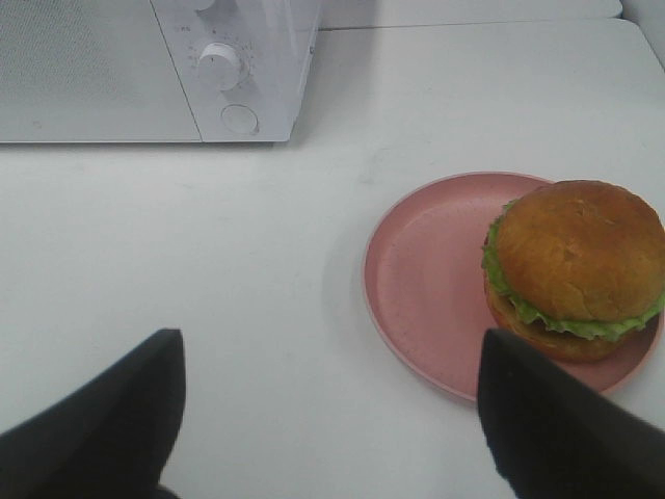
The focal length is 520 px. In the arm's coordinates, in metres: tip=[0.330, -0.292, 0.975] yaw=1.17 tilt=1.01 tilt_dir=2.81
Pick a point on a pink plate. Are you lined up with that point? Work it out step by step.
Pink plate: pixel (426, 281)
Going straight down, the gripper lands: below the picture
Gap right in the picture ≈ 0.058 m
Gap up in the picture ≈ 0.171 m
Picture right, in the arm's axes = (cos(yaw), sin(yaw)) = (cos(1.17), sin(1.17)) = (0.390, 0.921)
Picture up, in the arm's axes = (-sin(yaw), cos(yaw)) = (-0.921, 0.390)
Move = gap right × picture right + gap up × picture up = 0.058 × (0.390, 0.921) + 0.171 × (-0.921, 0.390) = (-0.135, 0.120) m
New position = tip + move = (0.330, -0.292) + (-0.135, 0.120) = (0.195, -0.172) m
Length of the move = √((-0.135)² + 0.120²) = 0.181 m
Lined up (within 0.02 m)? 0.181 ≥ 0.02, so no
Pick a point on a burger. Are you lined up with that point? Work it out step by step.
Burger: pixel (577, 265)
Going straight down, the gripper lands: below the picture
Gap right in the picture ≈ 0.134 m
Gap up in the picture ≈ 0.121 m
Picture right, in the arm's axes = (cos(yaw), sin(yaw)) = (cos(1.17), sin(1.17)) = (0.390, 0.921)
Picture up, in the arm's axes = (-sin(yaw), cos(yaw)) = (-0.921, 0.390)
Move = gap right × picture right + gap up × picture up = 0.134 × (0.390, 0.921) + 0.121 × (-0.921, 0.390) = (-0.059, 0.171) m
New position = tip + move = (0.330, -0.292) + (-0.059, 0.171) = (0.271, -0.121) m
Length of the move = √((-0.059)² + 0.171²) = 0.181 m
Lined up (within 0.02 m)? 0.181 ≥ 0.02, so no
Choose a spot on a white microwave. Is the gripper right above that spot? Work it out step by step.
White microwave: pixel (156, 73)
Going straight down, the gripper lands: below the picture
Gap right in the picture ≈ -0.174 m
Gap up in the picture ≈ 0.359 m
Picture right, in the arm's axes = (cos(yaw), sin(yaw)) = (cos(1.17), sin(1.17)) = (0.390, 0.921)
Picture up, in the arm's axes = (-sin(yaw), cos(yaw)) = (-0.921, 0.390)
Move = gap right × picture right + gap up × picture up = -0.174 × (0.390, 0.921) + 0.359 × (-0.921, 0.390) = (-0.398, -0.020) m
New position = tip + move = (0.330, -0.292) + (-0.398, -0.020) = (-0.068, -0.312) m
Length of the move = √((-0.398)² + (-0.020)²) = 0.399 m
Lined up (within 0.02 m)? 0.399 ≥ 0.02, so no
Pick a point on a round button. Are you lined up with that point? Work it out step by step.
Round button: pixel (240, 117)
Going straight down, the gripper lands: below the picture
Gap right in the picture ≈ -0.105 m
Gap up in the picture ≈ 0.348 m
Picture right, in the arm's axes = (cos(yaw), sin(yaw)) = (cos(1.17), sin(1.17)) = (0.390, 0.921)
Picture up, in the arm's axes = (-sin(yaw), cos(yaw)) = (-0.921, 0.390)
Move = gap right × picture right + gap up × picture up = -0.105 × (0.390, 0.921) + 0.348 × (-0.921, 0.390) = (-0.361, 0.039) m
New position = tip + move = (0.330, -0.292) + (-0.361, 0.039) = (-0.031, -0.253) m
Length of the move = √((-0.361)² + 0.039²) = 0.363 m
Lined up (within 0.02 m)? 0.363 ≥ 0.02, so no
